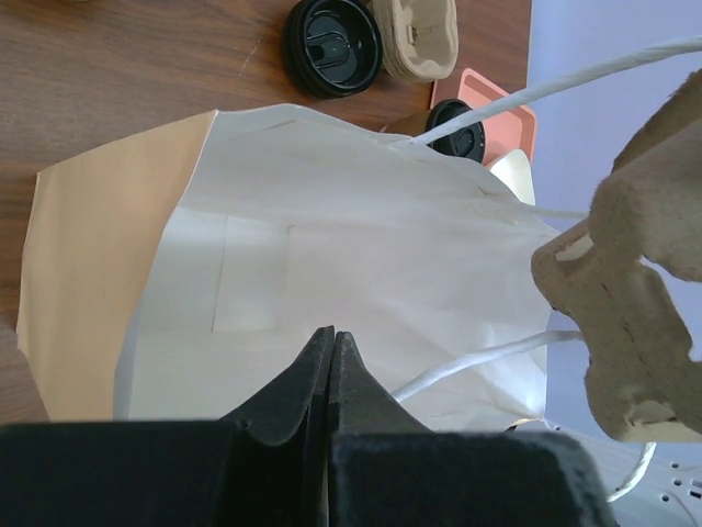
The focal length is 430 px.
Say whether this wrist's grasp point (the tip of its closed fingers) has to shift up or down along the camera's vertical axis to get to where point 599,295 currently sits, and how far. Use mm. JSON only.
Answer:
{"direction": "up", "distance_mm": 18}

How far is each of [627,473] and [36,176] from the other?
1.833ft

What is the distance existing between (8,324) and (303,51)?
0.306 meters

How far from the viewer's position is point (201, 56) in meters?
0.351

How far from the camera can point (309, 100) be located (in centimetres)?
42.8

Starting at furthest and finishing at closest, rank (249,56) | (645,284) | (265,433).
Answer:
(249,56) → (645,284) → (265,433)

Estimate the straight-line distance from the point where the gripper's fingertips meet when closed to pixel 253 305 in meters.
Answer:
0.146

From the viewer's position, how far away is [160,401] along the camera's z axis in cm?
23.6

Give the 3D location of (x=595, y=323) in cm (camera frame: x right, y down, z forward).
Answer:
(5.9, 1.4, 10.6)

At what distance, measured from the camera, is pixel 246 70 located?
1.243ft

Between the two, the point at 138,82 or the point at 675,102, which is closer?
the point at 675,102

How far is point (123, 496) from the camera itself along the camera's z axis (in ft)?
0.099

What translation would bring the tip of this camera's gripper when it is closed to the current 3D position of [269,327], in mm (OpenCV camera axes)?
(-51, 16, 137)

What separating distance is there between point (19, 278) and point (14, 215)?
42mm

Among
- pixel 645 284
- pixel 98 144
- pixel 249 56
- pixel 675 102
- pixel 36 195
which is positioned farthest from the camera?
pixel 249 56

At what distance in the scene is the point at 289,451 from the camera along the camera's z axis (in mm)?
48

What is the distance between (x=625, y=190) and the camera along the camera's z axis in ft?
0.282

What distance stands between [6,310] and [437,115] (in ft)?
1.275

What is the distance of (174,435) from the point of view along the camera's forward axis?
1.31 inches

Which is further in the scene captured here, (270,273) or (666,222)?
(270,273)

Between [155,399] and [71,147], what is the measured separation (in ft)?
0.627

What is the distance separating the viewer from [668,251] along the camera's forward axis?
0.274 feet

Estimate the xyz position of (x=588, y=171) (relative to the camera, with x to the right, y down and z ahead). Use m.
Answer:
(0.394, -0.163, 0.726)

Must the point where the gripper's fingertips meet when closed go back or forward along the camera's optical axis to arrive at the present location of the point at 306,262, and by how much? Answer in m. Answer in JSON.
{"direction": "forward", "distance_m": 0.128}

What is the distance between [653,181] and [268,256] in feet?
0.742

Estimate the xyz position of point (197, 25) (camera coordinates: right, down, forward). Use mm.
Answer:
(-131, -197, 346)
